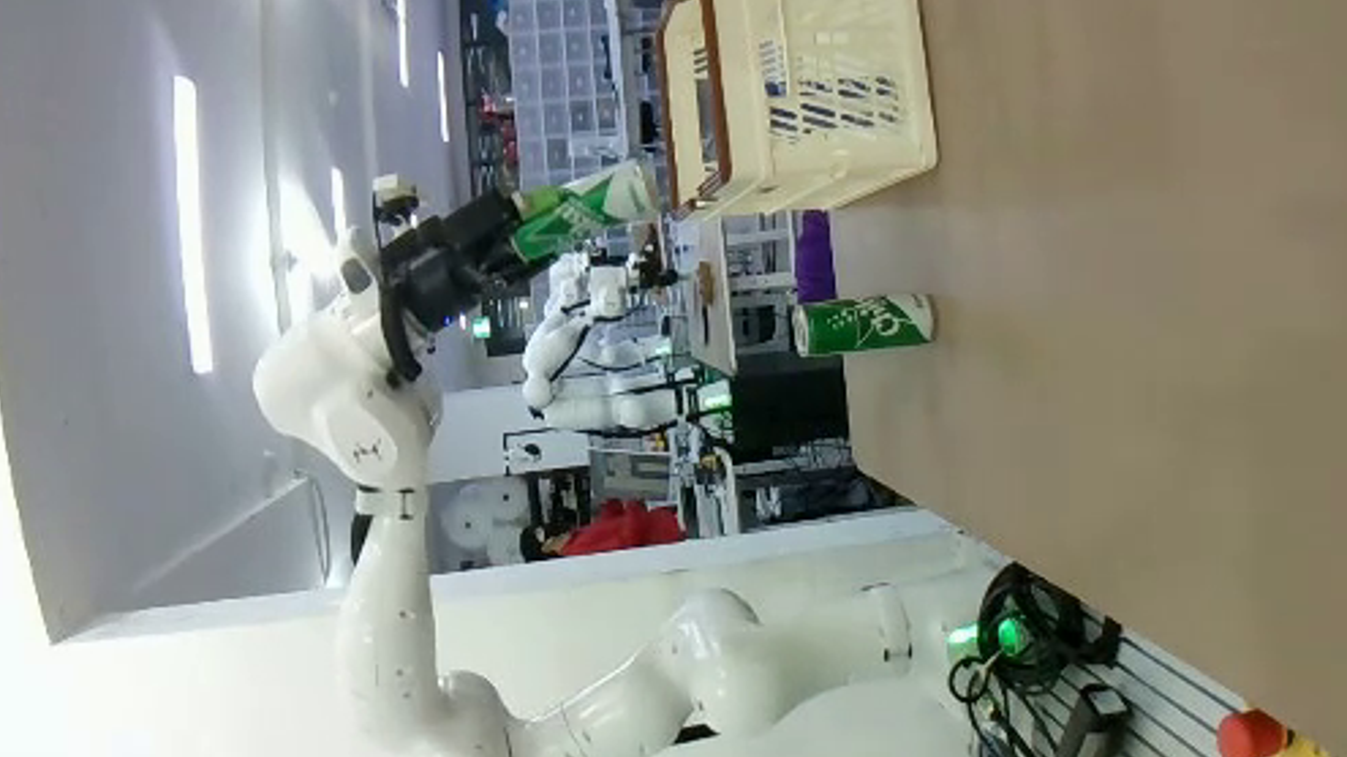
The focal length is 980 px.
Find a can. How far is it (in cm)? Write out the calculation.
Pixel: (877, 319)
Opposite edges: (793, 331), (931, 317)
Apparent size = √((931 − 793)² + (331 − 317)²) = 139 px
True size ≈ 13.6 cm
Depth = focal length × true size / apparent size = 980 × 13.6 / 139 = 95.9 cm
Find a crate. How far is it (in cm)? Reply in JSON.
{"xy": [793, 61], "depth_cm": 82.6}
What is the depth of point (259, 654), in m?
1.90
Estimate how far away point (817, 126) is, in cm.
84.4
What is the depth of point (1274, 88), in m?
0.42
